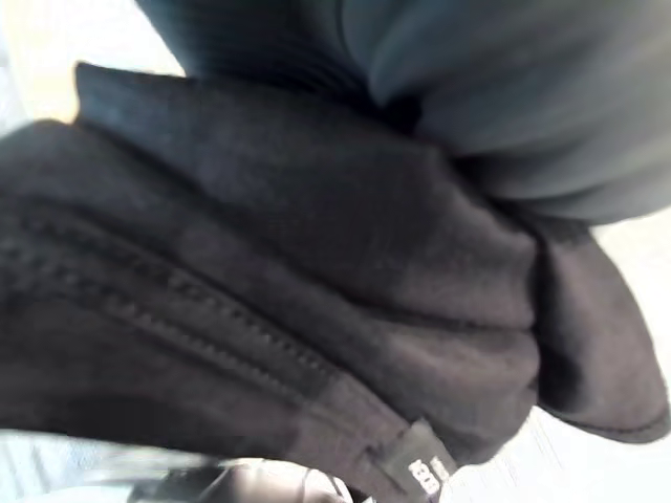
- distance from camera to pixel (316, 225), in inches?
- It's 3.0in away.
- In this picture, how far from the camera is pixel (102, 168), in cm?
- It's 6.6cm away.
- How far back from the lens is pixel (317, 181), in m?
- That's 0.074m.
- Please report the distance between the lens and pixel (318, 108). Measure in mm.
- About 73mm from the camera.
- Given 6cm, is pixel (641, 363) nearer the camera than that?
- no
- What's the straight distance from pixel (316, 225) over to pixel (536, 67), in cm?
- Around 5.3cm.
